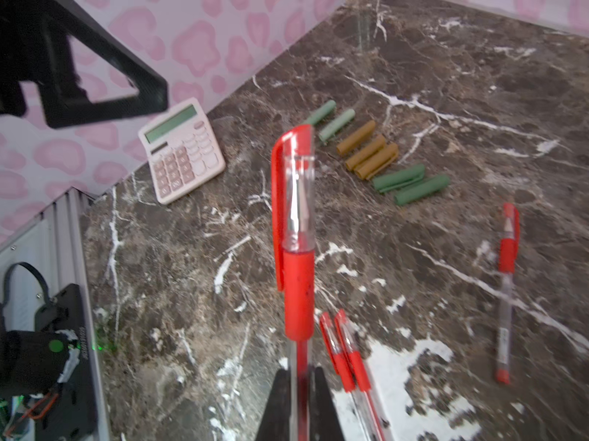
(1) What's the extra depth of pixel [413, 199] beyond pixel [309, 141]?
Solution: about 195 mm
(2) Checking: how far is the pale pink desk calculator near [182, 149] from my camera right now?
Solution: about 404 mm
(3) Range to pixel [331, 311]?
Solution: about 255 mm
(4) Which is closer to where the photo was taken from, pixel [246, 408] or pixel [323, 73]?
Solution: pixel [246, 408]
(5) Let me know the depth of pixel [26, 52].
Solution: about 124 mm
(6) I need the actual distance from pixel [26, 52] to the pale pink desk calculator near [182, 149], not the on-screen one.
Solution: about 285 mm
(7) Is the gap between the camera and pixel [27, 216] smaller than 400 mm?
Solution: no
(8) how far is it pixel [413, 199] to pixel [27, 216]
Solution: about 682 mm
